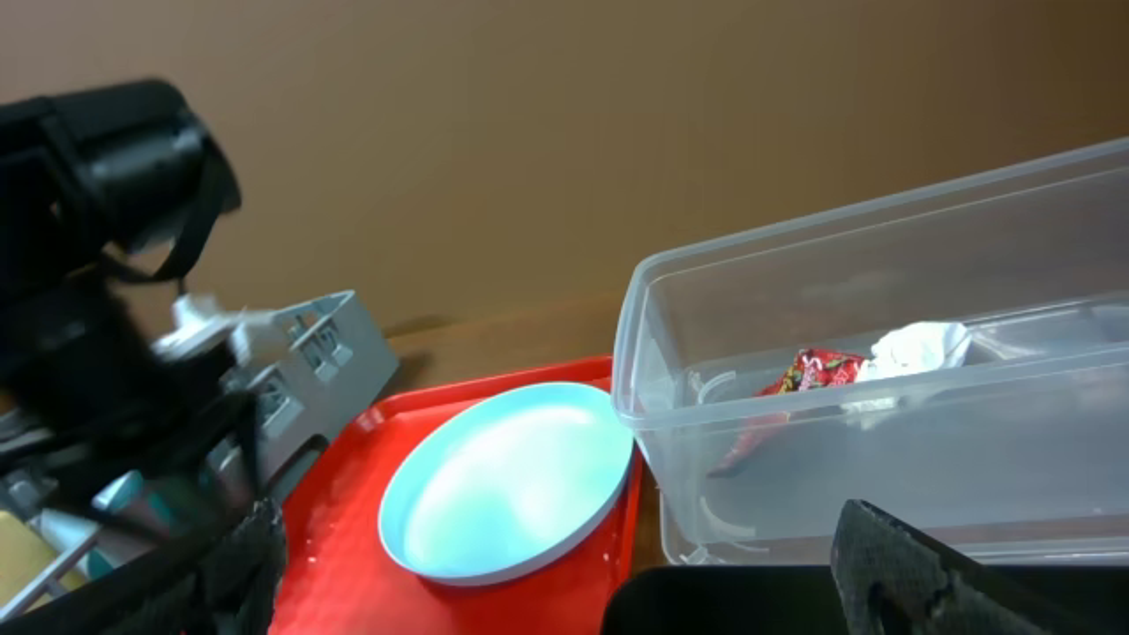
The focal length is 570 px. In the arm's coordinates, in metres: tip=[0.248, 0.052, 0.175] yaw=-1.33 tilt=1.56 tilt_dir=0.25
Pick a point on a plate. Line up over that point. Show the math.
Plate: pixel (507, 484)
Spot straight below the gripper: below the image
Offset right in the image ≈ -0.104 m
Offset up in the image ≈ 0.240 m
Image right, in the arm's axes = (cos(yaw), sin(yaw)) = (cos(-1.33), sin(-1.33)) = (0.238, -0.971)
Image up, in the arm's axes = (-sin(yaw), cos(yaw)) = (0.971, 0.238)
Move = offset right × image right + offset up × image up = -0.104 × (0.238, -0.971) + 0.240 × (0.971, 0.238) = (0.208, 0.158) m
New position = tip + move = (0.248, 0.052) + (0.208, 0.158) = (0.456, 0.210) m
Length of the move = √(0.208² + 0.158²) = 0.261 m
Lined up to begin with (within 0.02 m)? 0.261 ≥ 0.02, so no
